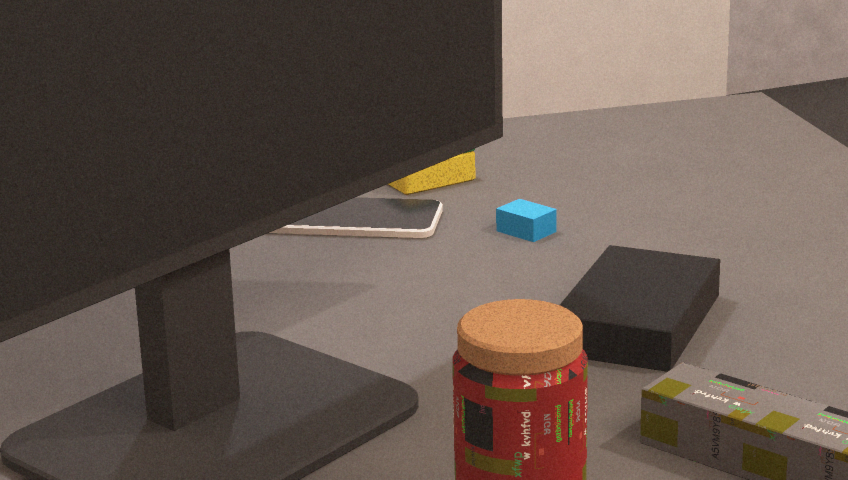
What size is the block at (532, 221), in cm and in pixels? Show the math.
Physical size ~ 4.9 cm
Edge pixels: (496, 211), (556, 228)
Apparent size = sqrt((556 - 496)**2 + (228 - 211)**2) = 62 px
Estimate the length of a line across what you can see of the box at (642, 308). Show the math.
Physical size ~ 9.9 cm
Edge pixels: (565, 299), (704, 316)
Apparent size = sqrt((704 - 565)**2 + (316 - 299)**2) = 140 px
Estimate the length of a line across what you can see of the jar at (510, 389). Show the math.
Physical size ~ 6.6 cm
Edge pixels: (453, 389), (587, 389)
Apparent size = 587 - 453 = 134 px
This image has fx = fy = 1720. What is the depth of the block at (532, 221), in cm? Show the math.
Depth = focal length * physical size / apparent size = 1720 * 4.9 / 62 = 135.9 cm
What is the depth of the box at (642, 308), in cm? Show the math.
Depth = focal length * physical size / apparent size = 1720 * 9.9 / 140 = 121.6 cm
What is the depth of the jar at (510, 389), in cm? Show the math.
Depth = focal length * physical size / apparent size = 1720 * 6.6 / 134 = 84.7 cm
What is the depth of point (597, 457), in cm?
102.0
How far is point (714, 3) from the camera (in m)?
2.615
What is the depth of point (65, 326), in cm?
121.5
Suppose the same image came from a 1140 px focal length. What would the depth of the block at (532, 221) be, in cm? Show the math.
Depth = focal length * physical size / apparent size = 1140 * 4.9 / 62 = 90.1 cm
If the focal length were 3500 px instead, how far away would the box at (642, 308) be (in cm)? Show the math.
Depth = focal length * physical size / apparent size = 3500 * 9.9 / 140 = 247.5 cm
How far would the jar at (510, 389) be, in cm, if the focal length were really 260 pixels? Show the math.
Depth = focal length * physical size / apparent size = 260 * 6.6 / 134 = 12.8 cm
